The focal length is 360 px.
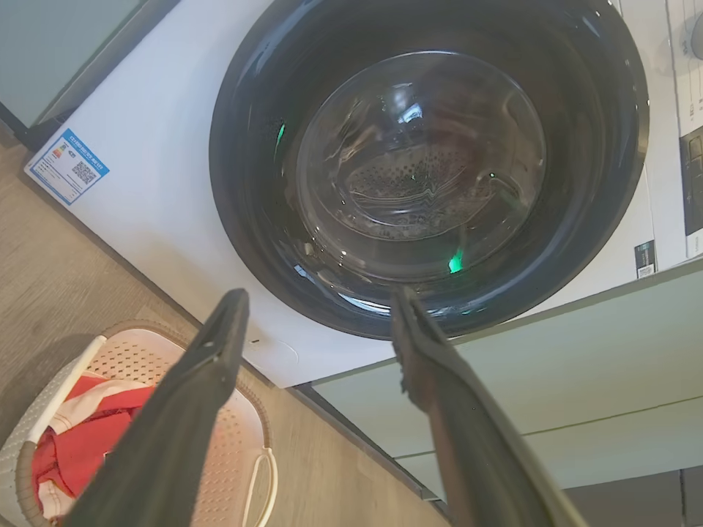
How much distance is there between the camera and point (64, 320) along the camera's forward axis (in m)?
0.465

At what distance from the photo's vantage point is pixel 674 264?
50.8 centimetres

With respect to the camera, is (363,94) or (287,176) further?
(287,176)

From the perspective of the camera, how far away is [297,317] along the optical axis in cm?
60.9

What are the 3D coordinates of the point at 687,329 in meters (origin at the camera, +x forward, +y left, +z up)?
(0.602, -0.553, -0.108)

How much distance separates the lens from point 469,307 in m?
0.522

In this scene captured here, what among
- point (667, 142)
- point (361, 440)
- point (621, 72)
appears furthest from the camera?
point (361, 440)

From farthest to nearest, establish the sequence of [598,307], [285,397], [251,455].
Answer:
1. [285,397]
2. [598,307]
3. [251,455]

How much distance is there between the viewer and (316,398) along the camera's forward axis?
2.711 ft

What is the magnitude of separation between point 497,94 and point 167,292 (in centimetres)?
56.7

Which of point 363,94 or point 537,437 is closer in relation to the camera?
point 363,94

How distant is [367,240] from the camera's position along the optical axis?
0.515 meters

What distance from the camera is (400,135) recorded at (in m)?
0.420

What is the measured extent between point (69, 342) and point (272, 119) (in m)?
0.408

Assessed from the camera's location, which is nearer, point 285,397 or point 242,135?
point 242,135

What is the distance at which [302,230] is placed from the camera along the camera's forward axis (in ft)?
1.563

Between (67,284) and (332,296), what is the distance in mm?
387

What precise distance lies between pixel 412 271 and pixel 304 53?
1.036 ft

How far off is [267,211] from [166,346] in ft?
0.712

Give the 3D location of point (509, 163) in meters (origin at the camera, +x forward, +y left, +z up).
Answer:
(0.422, -0.183, 0.116)

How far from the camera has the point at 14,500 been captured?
27.3cm

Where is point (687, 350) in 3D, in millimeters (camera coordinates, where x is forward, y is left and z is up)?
(640, -588, -153)

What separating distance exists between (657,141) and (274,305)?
541 mm
